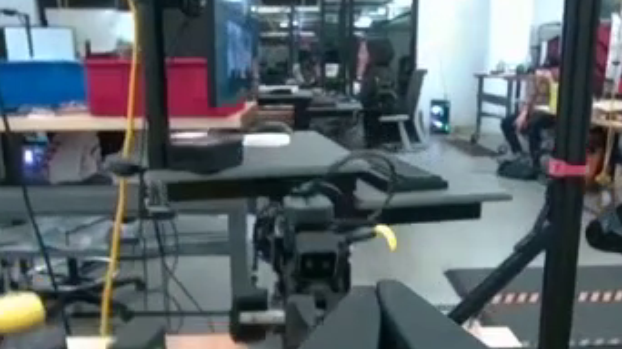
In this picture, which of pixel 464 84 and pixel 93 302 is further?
pixel 464 84

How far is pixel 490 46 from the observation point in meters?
5.625

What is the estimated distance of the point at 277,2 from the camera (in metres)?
5.320

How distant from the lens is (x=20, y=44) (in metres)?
3.226

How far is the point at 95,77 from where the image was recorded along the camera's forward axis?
2.293 m

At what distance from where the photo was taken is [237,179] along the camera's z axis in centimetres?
116.9

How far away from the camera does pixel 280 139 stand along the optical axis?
1546 mm

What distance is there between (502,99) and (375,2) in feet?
4.864

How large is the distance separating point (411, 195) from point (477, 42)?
470.2 cm

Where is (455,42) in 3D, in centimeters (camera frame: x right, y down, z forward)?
(136.7, -123.7, 559.2)

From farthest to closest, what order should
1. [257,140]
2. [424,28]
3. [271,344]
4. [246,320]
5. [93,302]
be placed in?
1. [424,28]
2. [93,302]
3. [257,140]
4. [271,344]
5. [246,320]

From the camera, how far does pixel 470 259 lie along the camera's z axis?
3.333 meters

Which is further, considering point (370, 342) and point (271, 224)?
point (271, 224)

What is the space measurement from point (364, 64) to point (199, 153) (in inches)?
160.74

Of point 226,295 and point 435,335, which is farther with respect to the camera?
point 226,295

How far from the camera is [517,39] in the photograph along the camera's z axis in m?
5.530

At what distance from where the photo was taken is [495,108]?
18.409 ft

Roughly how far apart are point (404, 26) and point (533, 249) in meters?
4.960

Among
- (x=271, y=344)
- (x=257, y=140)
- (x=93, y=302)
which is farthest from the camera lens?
(x=93, y=302)

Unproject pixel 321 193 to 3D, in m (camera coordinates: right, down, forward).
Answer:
(0.013, 0.024, 0.726)

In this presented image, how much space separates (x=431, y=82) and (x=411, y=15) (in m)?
0.649

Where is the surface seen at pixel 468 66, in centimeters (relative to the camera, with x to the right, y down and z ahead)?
(150.5, -102.7, 564.4)

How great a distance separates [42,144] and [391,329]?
109.95 inches
